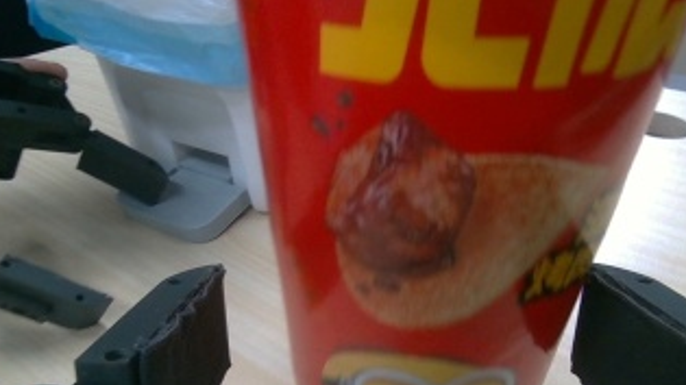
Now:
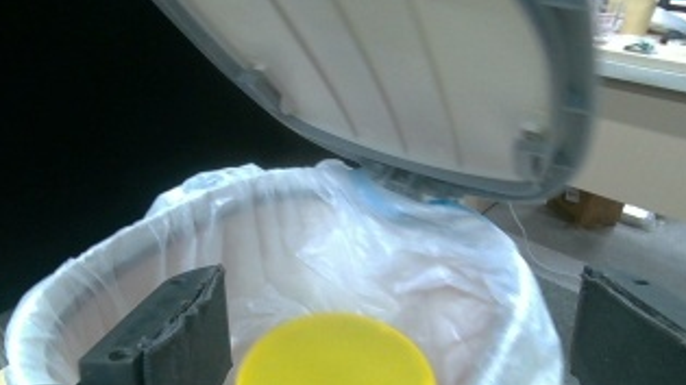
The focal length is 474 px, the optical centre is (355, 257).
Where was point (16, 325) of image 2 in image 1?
out of view
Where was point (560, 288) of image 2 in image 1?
hidden
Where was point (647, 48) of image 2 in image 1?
out of view
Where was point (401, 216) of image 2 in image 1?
out of view
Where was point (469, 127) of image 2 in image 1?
out of view
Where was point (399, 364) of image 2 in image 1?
out of view
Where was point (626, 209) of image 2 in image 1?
hidden
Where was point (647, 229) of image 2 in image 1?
hidden
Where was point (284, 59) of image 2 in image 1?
out of view
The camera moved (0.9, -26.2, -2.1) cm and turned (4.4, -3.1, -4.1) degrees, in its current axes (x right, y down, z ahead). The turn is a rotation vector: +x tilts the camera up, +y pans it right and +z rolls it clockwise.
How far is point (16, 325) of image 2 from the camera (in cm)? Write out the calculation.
Match in image 1: out of view, so can't triangulate
Depth by eye ≈ 18.2 cm
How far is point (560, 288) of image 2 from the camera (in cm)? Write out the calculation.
Match in image 1: hidden, so can't triangulate
Depth by eye ≈ 151.5 cm
